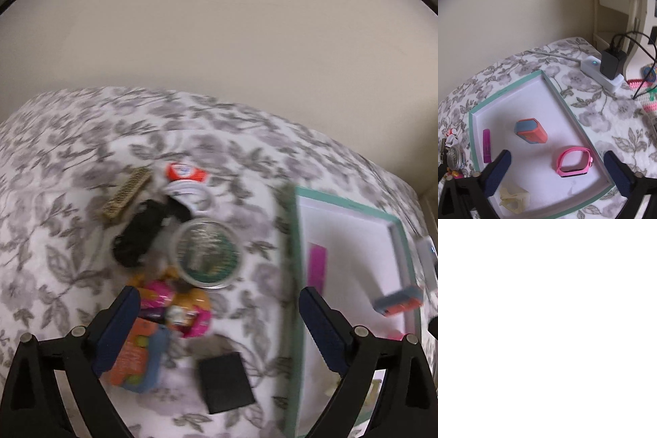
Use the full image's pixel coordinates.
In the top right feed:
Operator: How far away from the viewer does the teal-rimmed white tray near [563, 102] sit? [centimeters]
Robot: 22.0
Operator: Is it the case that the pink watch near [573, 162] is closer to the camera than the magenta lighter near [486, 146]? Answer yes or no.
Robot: Yes.
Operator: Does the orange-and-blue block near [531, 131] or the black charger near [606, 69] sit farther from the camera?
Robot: black charger
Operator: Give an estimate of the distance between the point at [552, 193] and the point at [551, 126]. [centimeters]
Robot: 12.8
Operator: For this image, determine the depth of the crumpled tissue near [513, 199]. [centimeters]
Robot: 15.3
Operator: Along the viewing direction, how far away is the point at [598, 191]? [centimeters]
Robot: 13.7
